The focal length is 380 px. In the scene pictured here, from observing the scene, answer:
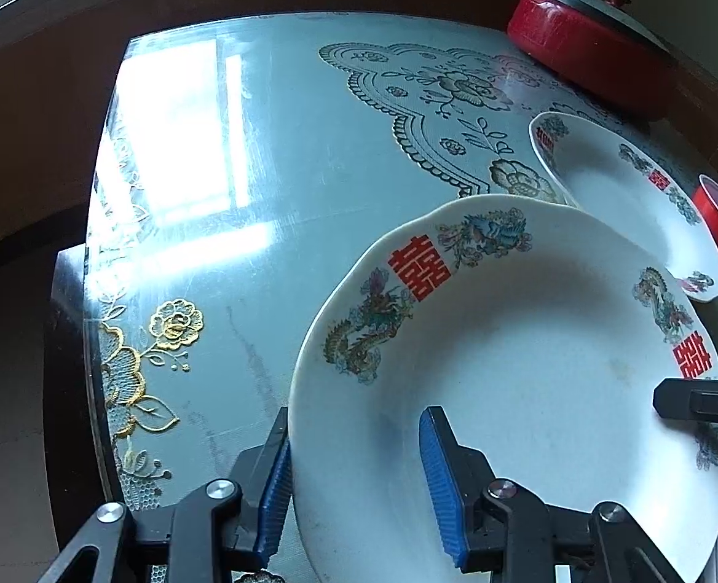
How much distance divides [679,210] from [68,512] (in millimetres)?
769

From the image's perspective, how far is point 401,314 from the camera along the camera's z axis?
13.7 cm

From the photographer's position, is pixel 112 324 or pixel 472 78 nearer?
pixel 112 324

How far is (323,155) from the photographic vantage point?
9.71 inches

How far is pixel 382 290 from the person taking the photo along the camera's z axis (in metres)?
0.134

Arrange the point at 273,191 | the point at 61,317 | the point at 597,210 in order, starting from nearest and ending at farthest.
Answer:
the point at 273,191
the point at 597,210
the point at 61,317

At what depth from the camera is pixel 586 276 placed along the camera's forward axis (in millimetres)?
155

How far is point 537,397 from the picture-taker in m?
0.143

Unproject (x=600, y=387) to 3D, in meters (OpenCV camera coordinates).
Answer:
(0.111, 0.043, 0.145)

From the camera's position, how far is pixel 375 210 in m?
0.220

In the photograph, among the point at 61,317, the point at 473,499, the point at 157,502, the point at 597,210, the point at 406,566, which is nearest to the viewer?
the point at 473,499

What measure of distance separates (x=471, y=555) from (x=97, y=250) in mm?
223

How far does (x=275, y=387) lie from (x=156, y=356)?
5.7cm

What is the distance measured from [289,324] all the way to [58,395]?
0.489 meters

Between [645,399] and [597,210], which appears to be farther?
[597,210]

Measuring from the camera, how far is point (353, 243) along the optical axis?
0.204 metres

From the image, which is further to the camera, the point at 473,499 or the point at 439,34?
the point at 439,34

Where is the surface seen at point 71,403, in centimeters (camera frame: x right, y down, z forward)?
(-41.0, 15.2, 40.6)

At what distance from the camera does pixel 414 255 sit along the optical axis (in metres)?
0.141

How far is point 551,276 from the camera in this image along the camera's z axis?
15.7 cm

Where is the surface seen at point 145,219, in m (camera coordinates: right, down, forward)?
(-0.125, -0.045, 0.196)

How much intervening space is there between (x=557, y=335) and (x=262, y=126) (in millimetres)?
242

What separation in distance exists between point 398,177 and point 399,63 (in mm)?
224
